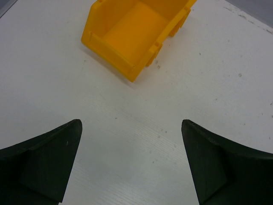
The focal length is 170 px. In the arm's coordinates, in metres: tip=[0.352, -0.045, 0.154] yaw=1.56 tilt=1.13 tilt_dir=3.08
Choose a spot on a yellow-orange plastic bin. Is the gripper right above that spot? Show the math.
Yellow-orange plastic bin: at (132, 34)
Where the gripper would land: (123, 141)
Offset right in the image: about 0.011 m
Offset up in the image: about 0.213 m
Image right, in the arm's axes = (cos(yaw), sin(yaw)) = (cos(1.56), sin(1.56)) = (0.011, 1.000)
Image up, in the arm's axes = (-sin(yaw), cos(yaw)) = (-1.000, 0.011)
Move = offset right * image right + offset up * image up = 0.011 * (0.011, 1.000) + 0.213 * (-1.000, 0.011) = (-0.213, 0.013) m
New position = tip + move = (0.352, -0.045) + (-0.213, 0.013) = (0.139, -0.032) m
Distance to move = sqrt((-0.213)^2 + 0.013^2) = 0.213 m
Lined up (within 0.02 m)? 0.213 >= 0.02, so no
